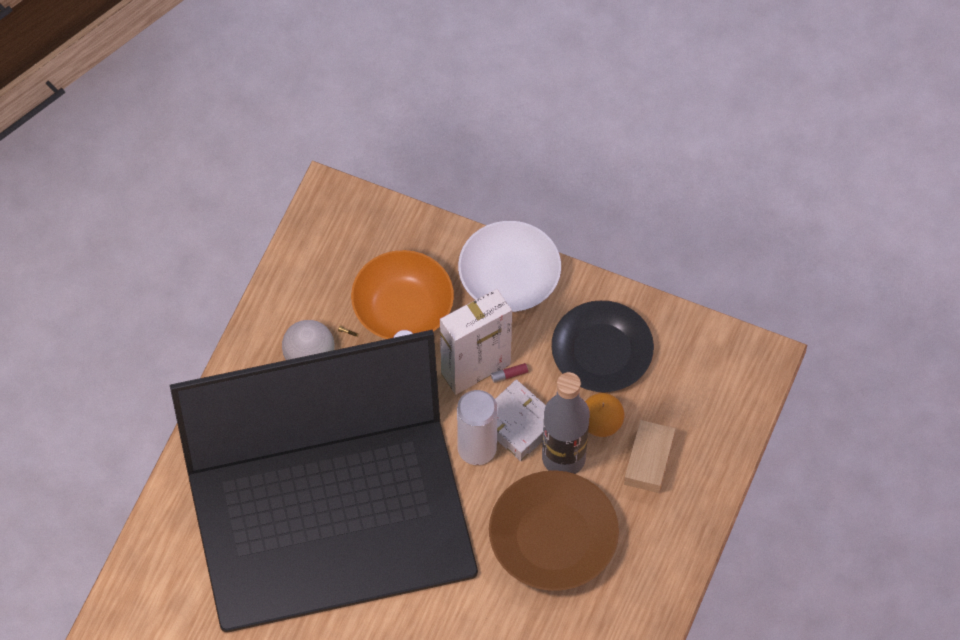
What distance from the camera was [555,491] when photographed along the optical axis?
162.74 inches

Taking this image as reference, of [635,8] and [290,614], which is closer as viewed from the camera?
[290,614]

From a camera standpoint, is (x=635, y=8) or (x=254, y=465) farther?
(x=635, y=8)

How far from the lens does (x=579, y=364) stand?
4226mm

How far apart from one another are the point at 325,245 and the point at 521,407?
1.254 feet

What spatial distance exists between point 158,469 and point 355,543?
0.29 m

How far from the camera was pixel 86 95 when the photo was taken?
5283mm

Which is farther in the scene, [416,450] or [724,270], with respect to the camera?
[724,270]

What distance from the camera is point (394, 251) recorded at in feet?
14.00

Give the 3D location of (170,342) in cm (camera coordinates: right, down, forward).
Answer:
(-51.1, 3.7, 507.0)

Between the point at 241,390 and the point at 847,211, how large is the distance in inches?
60.18

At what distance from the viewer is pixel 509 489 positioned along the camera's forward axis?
412.0 cm

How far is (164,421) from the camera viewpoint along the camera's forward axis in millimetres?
5005

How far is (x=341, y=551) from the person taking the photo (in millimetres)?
4092

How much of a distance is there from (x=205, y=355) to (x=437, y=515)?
1.04 meters

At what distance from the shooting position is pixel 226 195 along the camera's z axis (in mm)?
5195

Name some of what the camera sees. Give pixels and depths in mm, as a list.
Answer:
- ball (306, 339): 4167 mm
- plate (603, 345): 4239 mm

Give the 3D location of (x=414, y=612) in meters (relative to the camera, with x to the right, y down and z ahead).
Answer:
(-0.087, 0.387, 4.065)
